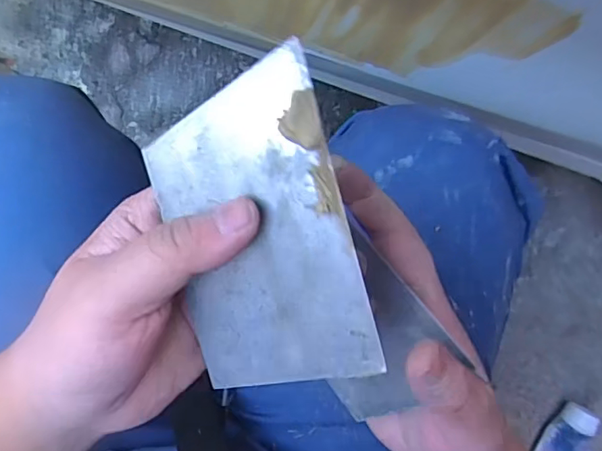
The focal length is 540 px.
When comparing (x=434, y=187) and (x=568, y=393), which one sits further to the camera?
(x=568, y=393)

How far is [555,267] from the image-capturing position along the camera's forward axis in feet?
2.658

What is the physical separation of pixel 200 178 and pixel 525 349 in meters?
0.732

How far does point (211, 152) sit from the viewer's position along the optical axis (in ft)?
0.672

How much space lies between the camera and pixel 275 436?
0.384 meters

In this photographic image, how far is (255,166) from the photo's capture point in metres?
0.200

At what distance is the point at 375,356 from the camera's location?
201mm

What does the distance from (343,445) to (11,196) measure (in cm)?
27.6

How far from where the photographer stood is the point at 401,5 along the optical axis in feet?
1.273

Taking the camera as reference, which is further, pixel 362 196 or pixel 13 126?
pixel 13 126

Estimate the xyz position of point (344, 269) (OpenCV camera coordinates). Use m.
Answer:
(0.016, 0.016, 0.197)

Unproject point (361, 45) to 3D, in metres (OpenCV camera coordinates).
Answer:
(0.049, -0.146, 0.442)

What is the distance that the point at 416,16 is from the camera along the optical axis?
39.7 cm

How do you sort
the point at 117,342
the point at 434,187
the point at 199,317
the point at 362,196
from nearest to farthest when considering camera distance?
the point at 117,342 → the point at 199,317 → the point at 362,196 → the point at 434,187

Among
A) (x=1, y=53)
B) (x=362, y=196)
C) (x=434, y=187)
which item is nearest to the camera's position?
(x=362, y=196)

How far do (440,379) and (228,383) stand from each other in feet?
0.275

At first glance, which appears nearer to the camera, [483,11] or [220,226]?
[220,226]

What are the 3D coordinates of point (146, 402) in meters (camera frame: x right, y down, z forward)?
(-0.068, 0.078, 0.232)

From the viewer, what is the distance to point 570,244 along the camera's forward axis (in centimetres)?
82.0

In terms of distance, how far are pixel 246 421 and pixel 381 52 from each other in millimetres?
310

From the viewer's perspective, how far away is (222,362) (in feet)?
0.722

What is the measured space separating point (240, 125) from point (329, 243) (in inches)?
2.15

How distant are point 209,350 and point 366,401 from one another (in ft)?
0.309
